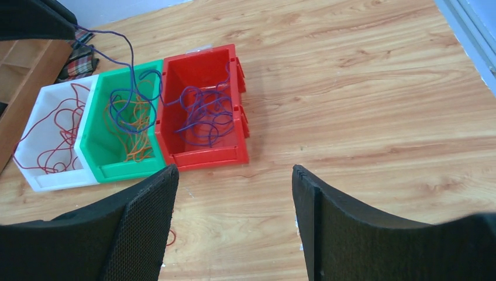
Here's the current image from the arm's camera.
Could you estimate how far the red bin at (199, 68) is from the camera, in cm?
Looks like 42.0 centimetres.
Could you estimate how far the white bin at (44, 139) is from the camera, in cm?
Looks like 42.2 centimetres.
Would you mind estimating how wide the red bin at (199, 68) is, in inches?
Roughly 4.8 inches.
